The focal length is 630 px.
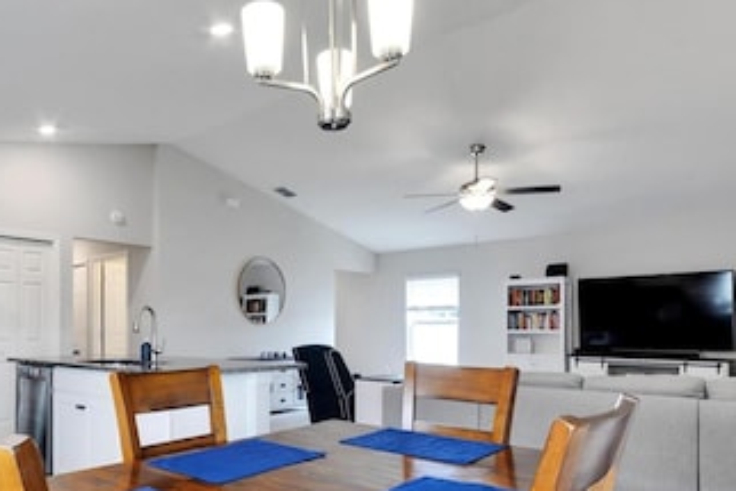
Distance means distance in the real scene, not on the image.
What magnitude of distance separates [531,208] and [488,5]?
3725mm

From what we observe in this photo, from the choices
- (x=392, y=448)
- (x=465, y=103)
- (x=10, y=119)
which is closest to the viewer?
(x=392, y=448)

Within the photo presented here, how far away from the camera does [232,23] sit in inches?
142

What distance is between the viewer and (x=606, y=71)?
4.98m

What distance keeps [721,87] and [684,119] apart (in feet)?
1.54

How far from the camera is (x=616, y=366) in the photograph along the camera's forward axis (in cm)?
735

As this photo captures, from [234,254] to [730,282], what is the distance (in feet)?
17.2

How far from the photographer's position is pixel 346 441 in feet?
6.29

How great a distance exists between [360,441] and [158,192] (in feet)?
16.8

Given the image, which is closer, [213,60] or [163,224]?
[213,60]

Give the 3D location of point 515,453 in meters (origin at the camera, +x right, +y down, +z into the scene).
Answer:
(0.41, 0.60, 1.83)

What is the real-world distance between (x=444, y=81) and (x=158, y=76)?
224 cm

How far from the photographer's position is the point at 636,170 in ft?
21.1

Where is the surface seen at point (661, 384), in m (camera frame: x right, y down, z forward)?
(1.70, 0.85, 3.94)

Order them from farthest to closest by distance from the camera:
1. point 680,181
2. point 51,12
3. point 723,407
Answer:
point 680,181 > point 723,407 > point 51,12

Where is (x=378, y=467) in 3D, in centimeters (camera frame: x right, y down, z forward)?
(2, 58, 161)

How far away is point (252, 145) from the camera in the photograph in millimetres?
6462

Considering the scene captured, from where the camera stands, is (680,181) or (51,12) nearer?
(51,12)

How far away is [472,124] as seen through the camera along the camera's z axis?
18.9 feet

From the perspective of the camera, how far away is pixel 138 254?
6420 mm

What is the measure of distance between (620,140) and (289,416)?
385 centimetres

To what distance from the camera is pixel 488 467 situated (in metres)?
1.64

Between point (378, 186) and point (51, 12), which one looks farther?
point (378, 186)
